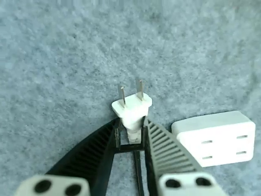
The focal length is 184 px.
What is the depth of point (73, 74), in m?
0.12
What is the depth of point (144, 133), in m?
0.11
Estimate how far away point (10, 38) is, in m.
0.11
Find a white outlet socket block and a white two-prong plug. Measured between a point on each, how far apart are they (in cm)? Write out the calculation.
White outlet socket block: pixel (216, 138), depth ≈ 12.0 cm
White two-prong plug: pixel (131, 108), depth ≈ 11.7 cm
Difference across the image ≈ 5.8 cm
Depth difference = 12.0 - 11.7 = 0.3 cm
Total distance = sqrt(difference across the image^2 + depth difference^2) = sqrt(5.8^2 + 0.3^2) = 5.8 cm
